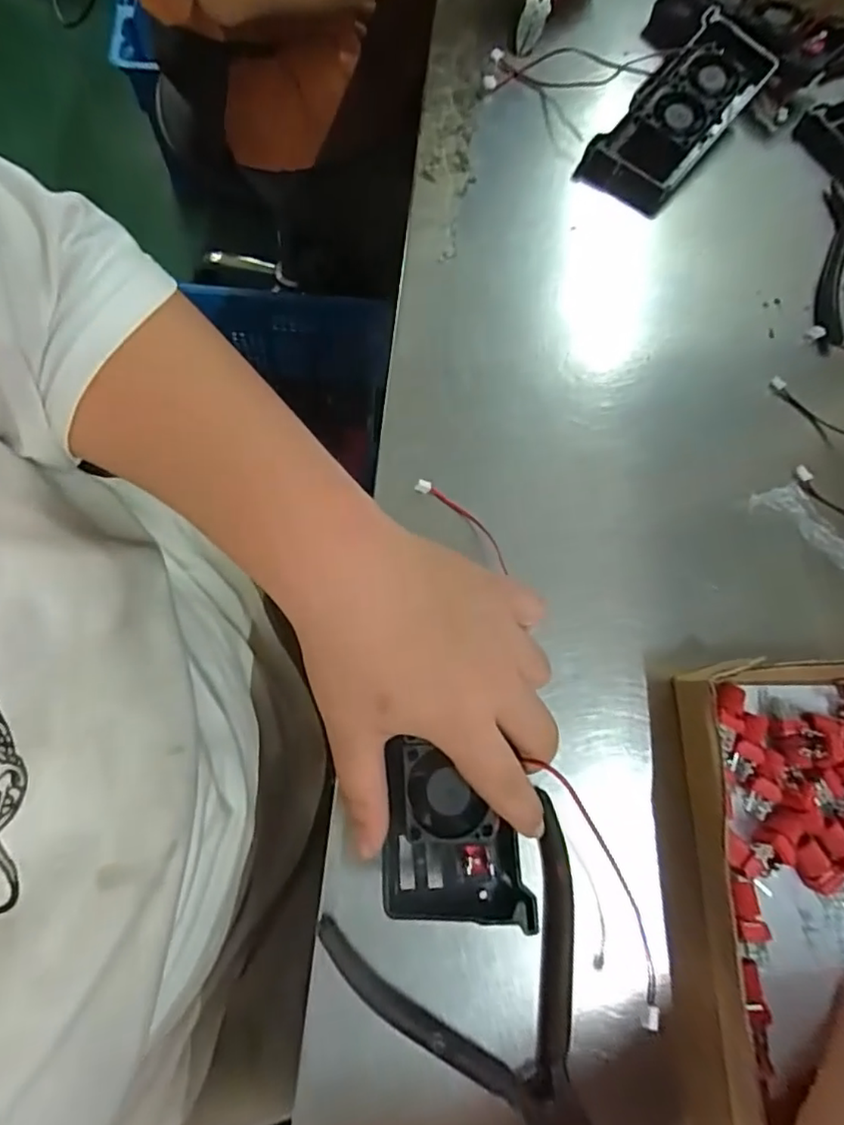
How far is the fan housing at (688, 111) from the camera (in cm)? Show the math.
Endpoints: (745, 32), (608, 196)
True size ≈ 15.4 cm
Size in pixels = √((745 − 608)² + (196 − 32)²) = 214 px
Focal length ≈ 590 px
Depth = focal length × true size ÷ size in pixels = 590 × 15.4 ÷ 214 = 42.5 cm
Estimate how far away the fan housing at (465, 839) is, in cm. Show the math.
Endpoints: (419, 739), (420, 921)
True size ≈ 8.3 cm
Size in pixels = √((420 − 419)² + (921 − 739)²) = 182 px
Depth = focal length × true size ÷ size in pixels = 590 × 8.3 ÷ 182 = 26.9 cm
